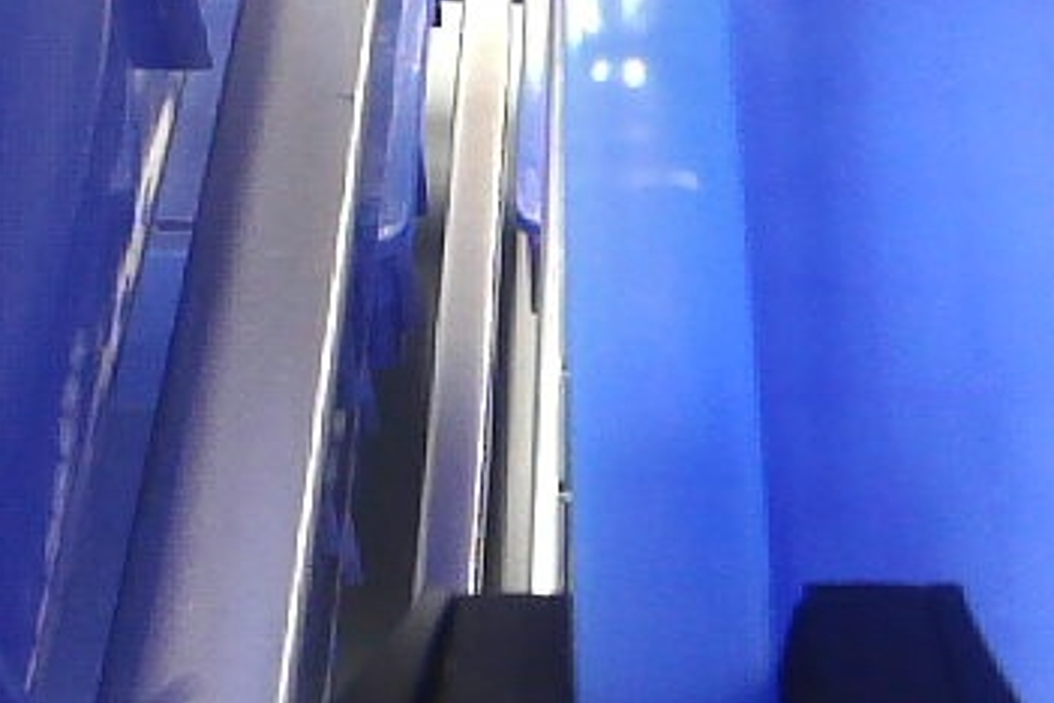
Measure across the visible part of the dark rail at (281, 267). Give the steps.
Physical span ≈ 3.7 cm
Opposite edges: (194, 250), (347, 281)
Span in the image = sqrt((347 - 194)^2 + (281 - 250)^2) = 156 px
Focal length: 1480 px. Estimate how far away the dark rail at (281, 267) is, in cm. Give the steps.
Distance = focal length * physical span / span in the image = 1480 * 3.7 / 156 = 35.1 cm
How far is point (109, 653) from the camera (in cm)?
29.7
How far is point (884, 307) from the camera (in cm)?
29.1
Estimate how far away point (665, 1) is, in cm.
11.2
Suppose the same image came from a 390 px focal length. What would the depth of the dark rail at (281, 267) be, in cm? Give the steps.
Distance = focal length * physical span / span in the image = 390 * 3.7 / 156 = 9.2 cm
